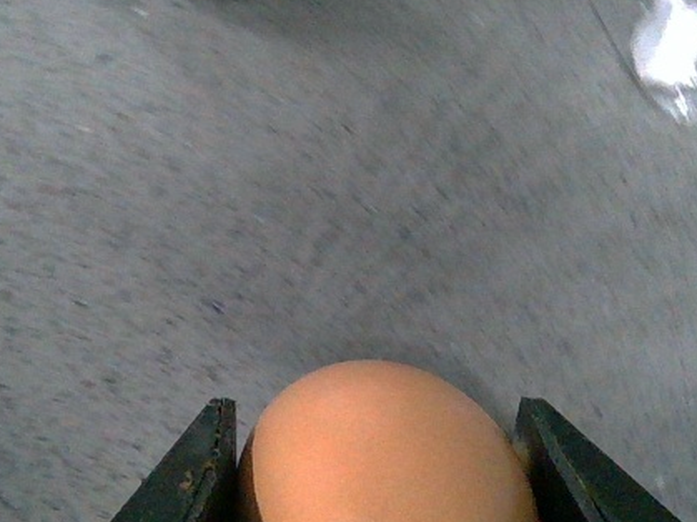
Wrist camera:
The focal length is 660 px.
* **closer to viewer the egg seen at (391, 506) vs the spot at pixel (641, 211):** the egg seen at (391, 506)
* **the spot at pixel (489, 356) distance from lens:** 26.2 centimeters
* **estimated depth of the spot at pixel (42, 122):** 25.9 centimeters
* **closer to viewer the spot at pixel (142, 406) vs the spot at pixel (626, 49):** the spot at pixel (142, 406)
* **nearer the camera, the spot at pixel (338, 409) or the spot at pixel (2, 138):** the spot at pixel (338, 409)
* **d(the egg seen at (391, 506), the spot at pixel (142, 406)):** 17.7 centimeters
